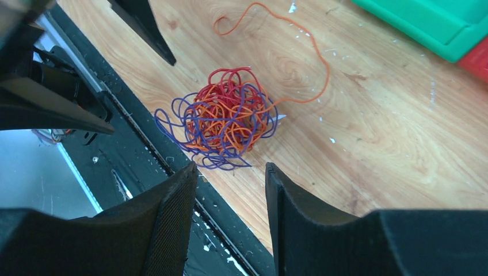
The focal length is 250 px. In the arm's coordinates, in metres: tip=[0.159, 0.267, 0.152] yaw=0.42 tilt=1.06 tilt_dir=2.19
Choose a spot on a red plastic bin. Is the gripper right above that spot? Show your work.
Red plastic bin: at (473, 61)
Where the gripper would land: (279, 172)
Offset right in the image ≈ 0.170 m
Offset up in the image ≈ 0.088 m
Image right, in the arm's axes = (cos(yaw), sin(yaw)) = (cos(0.42), sin(0.42)) = (0.913, 0.408)
Image up, in the arm's axes = (-sin(yaw), cos(yaw)) = (-0.408, 0.913)
Move = offset right · image right + offset up · image up = 0.170 · (0.913, 0.408) + 0.088 · (-0.408, 0.913) = (0.119, 0.150) m
Target = tip + move = (0.159, 0.267) + (0.119, 0.150) = (0.278, 0.417) m
Length of the move = √(0.119² + 0.150²) = 0.191 m
Lined up (within 0.02 m)? 0.191 ≥ 0.02, so no
